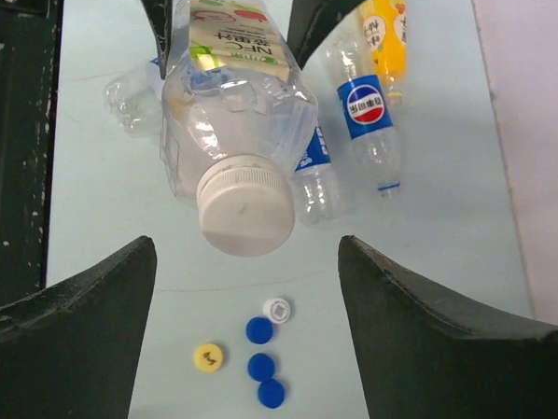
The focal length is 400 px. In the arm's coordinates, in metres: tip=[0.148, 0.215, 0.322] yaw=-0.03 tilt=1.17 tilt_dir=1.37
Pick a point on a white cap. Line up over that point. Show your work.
White cap: at (244, 195)
Spot straight below the gripper: (233, 247)
Gap right in the picture ≈ -0.002 m
Gap up in the picture ≈ 0.017 m
Picture right, in the arm's axes = (cos(yaw), sin(yaw)) = (cos(-0.03), sin(-0.03)) = (1.000, -0.030)
Picture up, in the arm's axes = (-sin(yaw), cos(yaw)) = (0.030, 1.000)
Move = gap right × picture right + gap up × picture up = -0.002 × (1.000, -0.030) + 0.017 × (0.030, 1.000) = (-0.001, 0.017) m
Target = tip + move = (0.148, 0.215) + (-0.001, 0.017) = (0.147, 0.232) m
Distance to move = √((-0.001)² + 0.017²) = 0.017 m
Lined up before moving (within 0.02 m)? 0.017 < 0.02, so yes
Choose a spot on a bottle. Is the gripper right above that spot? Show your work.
Bottle: at (239, 104)
Spot straight below the gripper: (233, 247)
Gap right in the picture ≈ 0.002 m
Gap up in the picture ≈ 0.063 m
Picture right, in the arm's axes = (cos(yaw), sin(yaw)) = (cos(-0.03), sin(-0.03)) = (1.000, -0.030)
Picture up, in the arm's axes = (-sin(yaw), cos(yaw)) = (0.030, 1.000)
Move = gap right × picture right + gap up × picture up = 0.002 × (1.000, -0.030) + 0.063 × (0.030, 1.000) = (0.004, 0.063) m
Target = tip + move = (0.148, 0.215) + (0.004, 0.063) = (0.152, 0.278) m
Distance to move = √(0.004² + 0.063²) = 0.063 m
Lined up (within 0.02 m)? 0.063 ≥ 0.02, so no
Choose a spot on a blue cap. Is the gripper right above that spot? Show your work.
Blue cap: at (258, 326)
Spot straight below the gripper: (233, 247)
Gap right in the picture ≈ 0.134 m
Gap up in the picture ≈ -0.051 m
Picture right, in the arm's axes = (cos(yaw), sin(yaw)) = (cos(-0.03), sin(-0.03)) = (1.000, -0.030)
Picture up, in the arm's axes = (-sin(yaw), cos(yaw)) = (0.030, 1.000)
Move = gap right × picture right + gap up × picture up = 0.134 × (1.000, -0.030) + (-0.051) × (0.030, 1.000) = (0.132, -0.055) m
Target = tip + move = (0.148, 0.215) + (0.132, -0.055) = (0.280, 0.160) m
Distance to move = √(0.132² + (-0.055)²) = 0.143 m
Lined up (within 0.02 m)? 0.143 ≥ 0.02, so no
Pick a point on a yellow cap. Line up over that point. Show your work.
Yellow cap: at (209, 357)
Spot straight below the gripper: (233, 247)
Gap right in the picture ≈ 0.073 m (measured in the arm's xy plane; from this camera angle, the point appears left of the landing spot)
Gap up in the picture ≈ -0.082 m
Picture right, in the arm's axes = (cos(yaw), sin(yaw)) = (cos(-0.03), sin(-0.03)) = (1.000, -0.030)
Picture up, in the arm's axes = (-sin(yaw), cos(yaw)) = (0.030, 1.000)
Move = gap right × picture right + gap up × picture up = 0.073 × (1.000, -0.030) + (-0.082) × (0.030, 1.000) = (0.071, -0.084) m
Target = tip + move = (0.148, 0.215) + (0.071, -0.084) = (0.219, 0.131) m
Distance to move = √(0.071² + (-0.084)²) = 0.110 m
Lined up before moving (within 0.02 m)? 0.110 ≥ 0.02, so no
